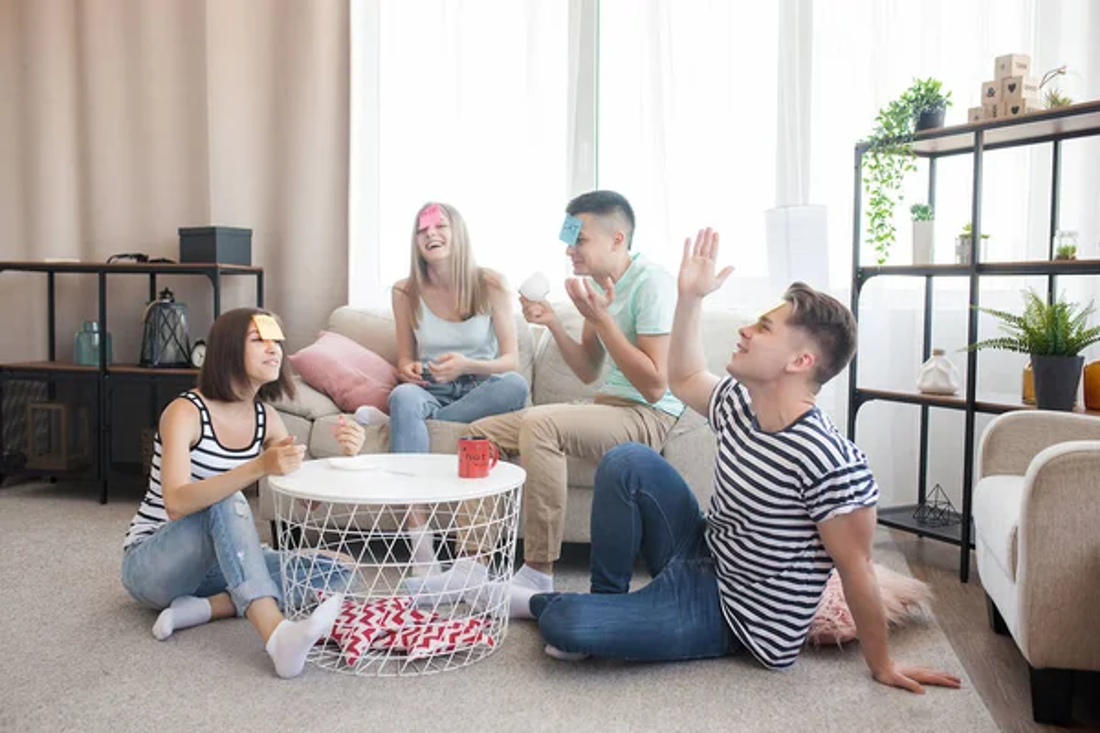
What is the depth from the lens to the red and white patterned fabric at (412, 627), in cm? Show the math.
Edge pixels: (327, 639), (488, 625)
True size parallel to the image plane ~ 34.5 cm
Size in pixels = sqrt((488 - 327)**2 + (639 - 625)**2) = 162 px
Focal length ~ 1010 px
Depth = focal length * true size / size in pixels = 1010 * 34.5 / 162 = 215.1 cm
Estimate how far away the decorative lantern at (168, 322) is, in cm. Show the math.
Edge pixels: (167, 287), (162, 366)
True size parallel to the image plane ~ 31.1 cm
Size in pixels = sqrt((167 - 162)**2 + (366 - 287)**2) = 79 px
Depth = focal length * true size / size in pixels = 1010 * 31.1 / 79 = 397.6 cm
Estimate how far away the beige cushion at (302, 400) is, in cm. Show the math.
Edge pixels: (294, 381), (339, 412)
True size parallel to the image plane ~ 17.1 cm
Size in pixels = sqrt((339 - 294)**2 + (412 - 381)**2) = 55 px
Depth = focal length * true size / size in pixels = 1010 * 17.1 / 55 = 314.0 cm
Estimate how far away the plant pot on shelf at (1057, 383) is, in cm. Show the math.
Edge pixels: (1058, 355), (1058, 411)
True size parallel to the image plane ~ 14.9 cm
Size in pixels = 411 - 355 = 56 px
Depth = focal length * true size / size in pixels = 1010 * 14.9 / 56 = 268.7 cm
